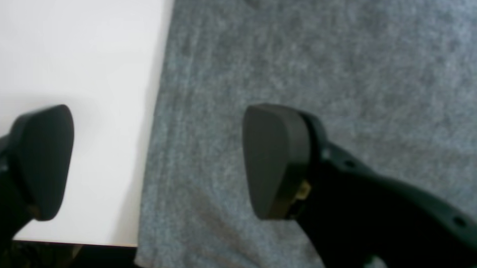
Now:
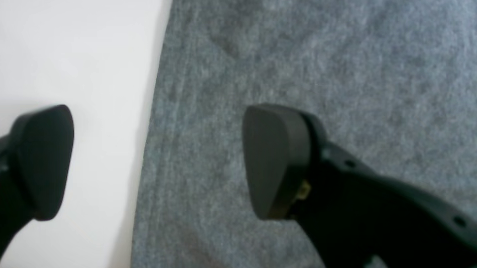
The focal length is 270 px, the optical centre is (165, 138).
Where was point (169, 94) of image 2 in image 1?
[183, 48]
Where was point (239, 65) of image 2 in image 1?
[259, 15]
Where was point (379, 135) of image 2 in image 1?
[410, 94]
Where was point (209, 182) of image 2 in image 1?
[223, 143]
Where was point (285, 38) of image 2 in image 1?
out of view
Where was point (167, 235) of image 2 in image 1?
[177, 199]
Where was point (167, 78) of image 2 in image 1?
[181, 30]
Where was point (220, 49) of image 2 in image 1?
out of view
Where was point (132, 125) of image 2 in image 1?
[142, 82]
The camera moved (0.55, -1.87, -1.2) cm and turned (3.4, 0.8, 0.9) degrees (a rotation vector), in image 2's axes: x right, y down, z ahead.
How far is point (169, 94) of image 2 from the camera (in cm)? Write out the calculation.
In image 1: (183, 48)
Lens distortion: small
With the camera's turn undone = (183, 48) rotated by (-3.4, -0.8, -0.9) degrees = (178, 65)
Disparity in y = 65 - 94 = -29 px
Pixels from centre = 65 - 138 = -73 px
Depth = (focal length × move down - pixels from centre × move ahead) / disparity = (270 × (-1.87) - (-73) × (-1.2)) / (-29) = (-504.9 - 87.6) / (-29) = -592.5 / (-29) = 20.4 cm
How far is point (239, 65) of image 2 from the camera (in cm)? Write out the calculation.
In image 1: (259, 15)
Lens distortion: small
With the camera's turn undone = (259, 15) rotated by (-3.4, -0.8, -0.9) degrees = (251, 33)
Disparity in y = 33 - 65 = -32 px
Pixels from centre = 33 - 138 = -105 px
Depth = (focal length × move down - pixels from centre × move ahead) / disparity = (270 × (-1.87) - (-105) × (-1.2)) / (-32) = (-504.9 - 126) / (-32) = -630.9 / (-32) = 19.7 cm
